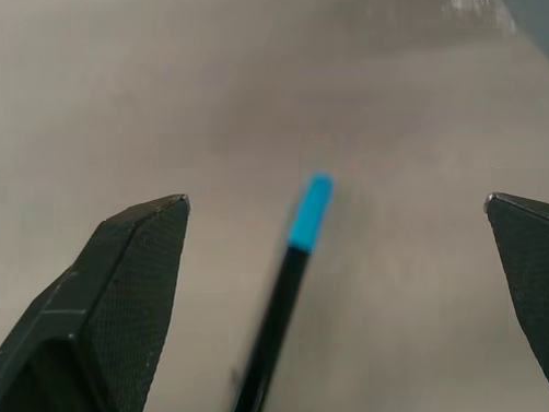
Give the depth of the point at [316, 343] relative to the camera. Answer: 136 mm
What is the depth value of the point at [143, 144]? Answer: 179 mm
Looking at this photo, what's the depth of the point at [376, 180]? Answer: 165 mm
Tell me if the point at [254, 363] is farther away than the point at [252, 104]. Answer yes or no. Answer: no
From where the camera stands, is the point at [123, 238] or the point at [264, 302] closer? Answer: the point at [123, 238]
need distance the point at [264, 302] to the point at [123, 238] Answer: 77 mm
